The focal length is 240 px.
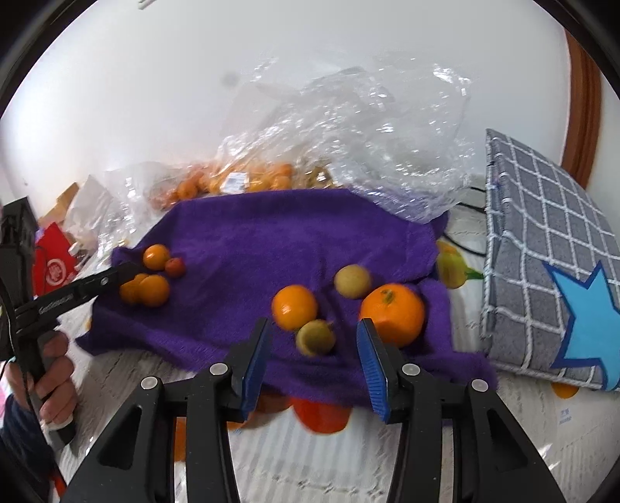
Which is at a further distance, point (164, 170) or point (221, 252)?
point (164, 170)

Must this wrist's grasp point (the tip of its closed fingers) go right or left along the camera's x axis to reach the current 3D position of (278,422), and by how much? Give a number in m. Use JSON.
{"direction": "left", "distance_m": 0.024}

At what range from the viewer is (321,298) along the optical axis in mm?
184

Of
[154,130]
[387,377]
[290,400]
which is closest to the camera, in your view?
[387,377]

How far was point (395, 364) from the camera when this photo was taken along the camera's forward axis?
0.276 ft

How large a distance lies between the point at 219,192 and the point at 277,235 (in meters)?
0.194

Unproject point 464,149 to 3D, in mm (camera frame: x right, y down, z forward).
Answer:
(151, -114, 186)

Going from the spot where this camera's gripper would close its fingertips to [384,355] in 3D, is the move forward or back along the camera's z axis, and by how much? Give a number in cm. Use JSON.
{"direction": "back", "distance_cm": 4.0}

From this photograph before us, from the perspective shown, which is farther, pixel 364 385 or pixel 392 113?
pixel 392 113

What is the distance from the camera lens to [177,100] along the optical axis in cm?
34.4

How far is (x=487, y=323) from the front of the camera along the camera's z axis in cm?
13.3

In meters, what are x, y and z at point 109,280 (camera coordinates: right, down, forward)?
(-0.180, 0.016, 0.153)

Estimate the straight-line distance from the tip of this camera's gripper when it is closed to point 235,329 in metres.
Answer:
0.082

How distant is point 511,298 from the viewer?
13.7 centimetres

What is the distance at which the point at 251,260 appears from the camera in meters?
0.236

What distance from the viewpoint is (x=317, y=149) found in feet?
1.009

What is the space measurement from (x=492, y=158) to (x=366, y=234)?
0.204 metres

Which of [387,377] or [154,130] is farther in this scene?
[154,130]

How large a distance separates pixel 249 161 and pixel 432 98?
29.0 centimetres

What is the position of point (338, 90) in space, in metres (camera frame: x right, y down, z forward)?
(0.035, -0.254, 0.283)

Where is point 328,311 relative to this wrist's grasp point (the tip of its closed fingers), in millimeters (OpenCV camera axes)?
(9, 0, 45)

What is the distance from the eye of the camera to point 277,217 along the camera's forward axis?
0.922 ft

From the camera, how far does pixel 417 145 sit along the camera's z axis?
0.219 meters

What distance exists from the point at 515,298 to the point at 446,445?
0.121 metres

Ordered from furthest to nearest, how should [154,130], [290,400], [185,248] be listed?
[154,130], [185,248], [290,400]

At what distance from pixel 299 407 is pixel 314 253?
140 millimetres

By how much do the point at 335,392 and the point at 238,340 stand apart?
89 millimetres
